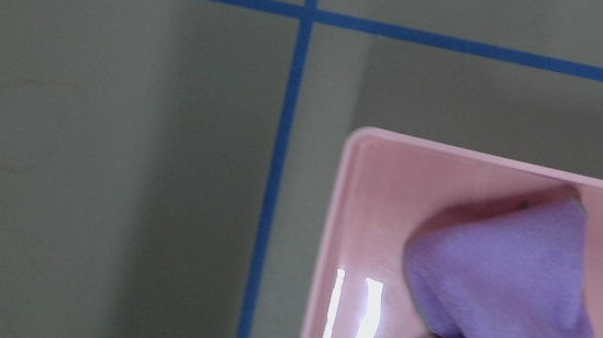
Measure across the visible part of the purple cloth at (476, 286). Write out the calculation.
Real span ≈ 11.9 cm
Edges: (410, 291), (582, 280)
Span in pixels = √((582 - 410)² + (291 - 280)²) = 172 px
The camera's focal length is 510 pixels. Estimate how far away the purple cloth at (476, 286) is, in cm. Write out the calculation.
Distance = focal length · real span / span in pixels = 510 · 11.9 / 172 = 35.3 cm
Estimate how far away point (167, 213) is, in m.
0.39
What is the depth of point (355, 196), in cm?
38.0
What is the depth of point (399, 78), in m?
0.39
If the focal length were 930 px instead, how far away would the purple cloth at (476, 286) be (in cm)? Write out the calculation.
Distance = focal length · real span / span in pixels = 930 · 11.9 / 172 = 64.3 cm
